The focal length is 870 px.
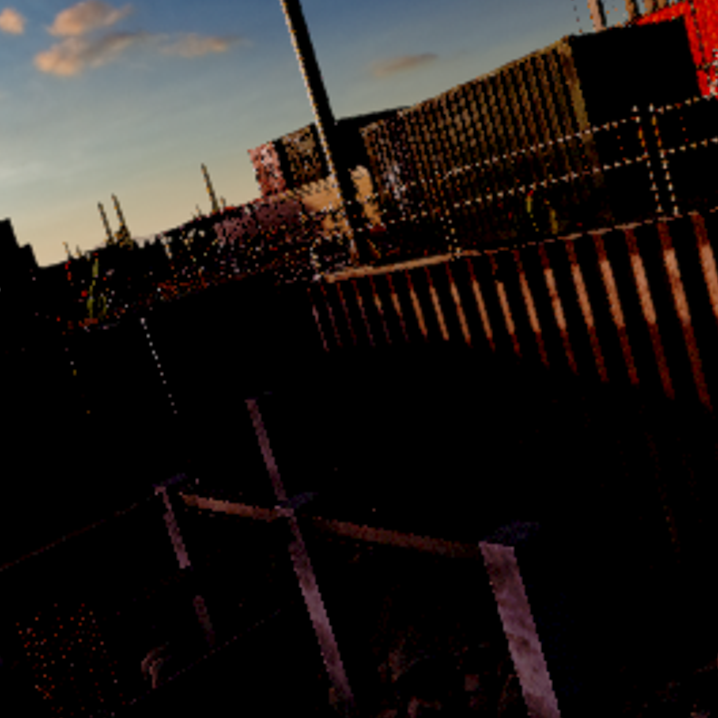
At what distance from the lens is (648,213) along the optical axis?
1144 cm

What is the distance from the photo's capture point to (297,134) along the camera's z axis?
38.1 metres

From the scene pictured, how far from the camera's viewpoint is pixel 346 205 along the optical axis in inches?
629

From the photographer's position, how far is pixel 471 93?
13454 mm

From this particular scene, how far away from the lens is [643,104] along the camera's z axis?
12.0 meters

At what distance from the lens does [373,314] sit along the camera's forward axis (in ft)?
50.3
